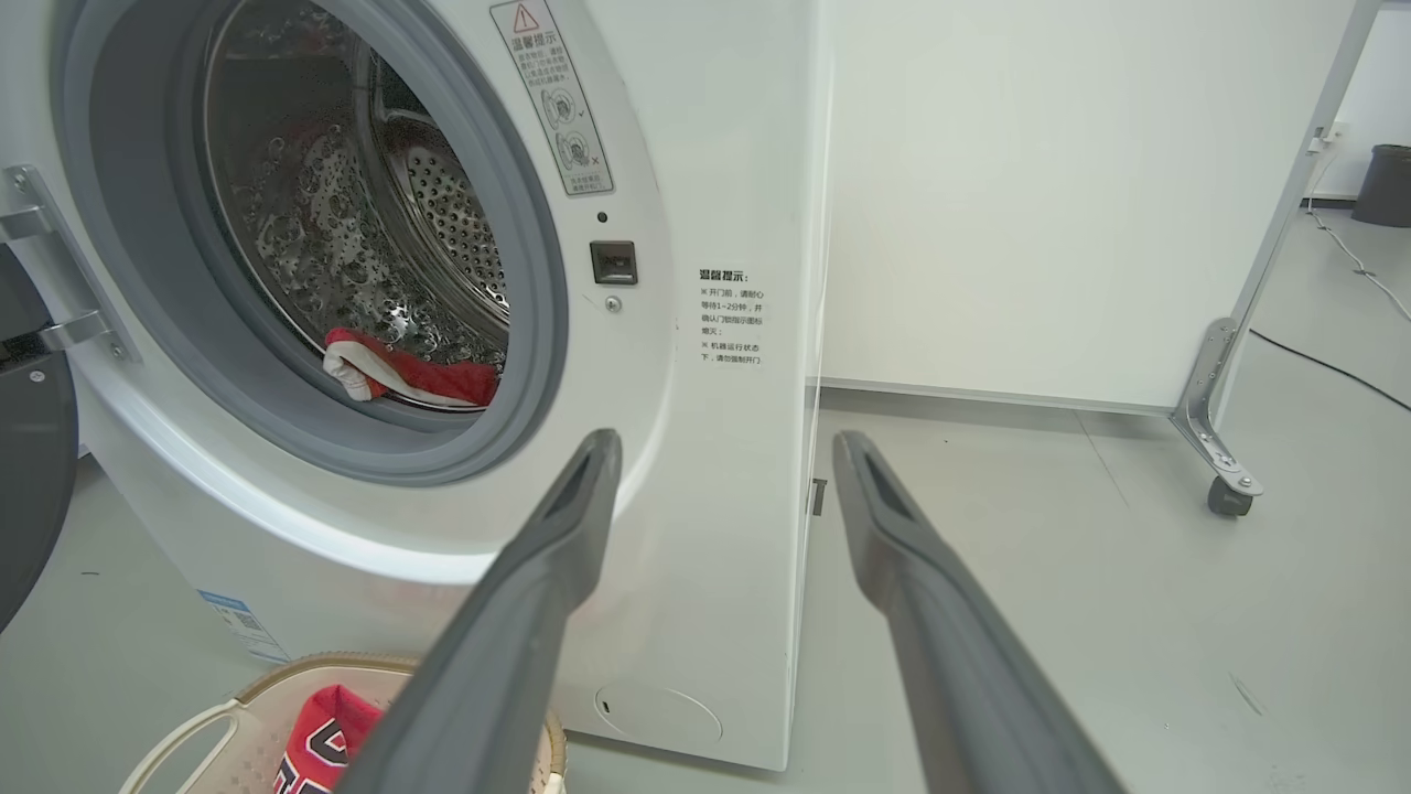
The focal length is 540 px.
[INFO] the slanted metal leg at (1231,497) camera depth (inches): 28
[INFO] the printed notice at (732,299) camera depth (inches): 10
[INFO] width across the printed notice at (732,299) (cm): 3
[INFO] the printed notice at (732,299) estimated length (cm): 4
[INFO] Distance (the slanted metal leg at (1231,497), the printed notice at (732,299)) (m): 0.88
